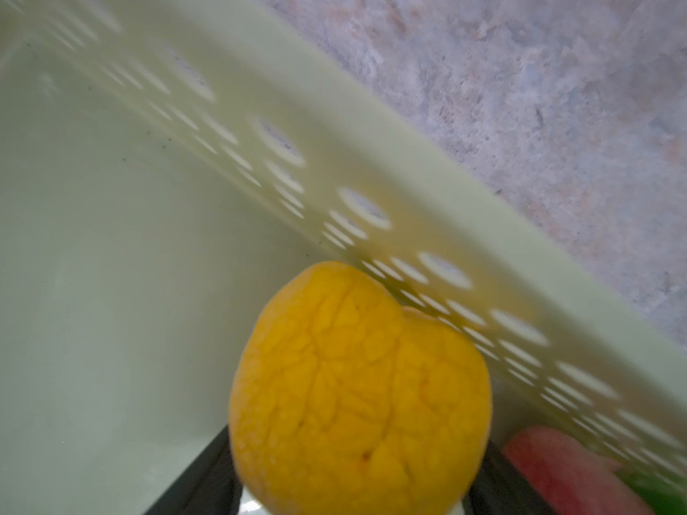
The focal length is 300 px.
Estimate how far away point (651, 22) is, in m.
0.130
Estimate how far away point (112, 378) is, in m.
0.110
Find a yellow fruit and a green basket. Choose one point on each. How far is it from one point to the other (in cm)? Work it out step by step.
Yellow fruit: pixel (380, 450), depth ≈ 5.8 cm
Green basket: pixel (167, 158), depth ≈ 10.8 cm
Gap in the image plane ≈ 9.9 cm
Depth gap = 10.8 − 5.8 = 5.0 cm
Distance = √(gap in the image plane² + depth gap²) = √(9.9² + 5.0²) = 11.1 cm
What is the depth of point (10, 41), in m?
0.096
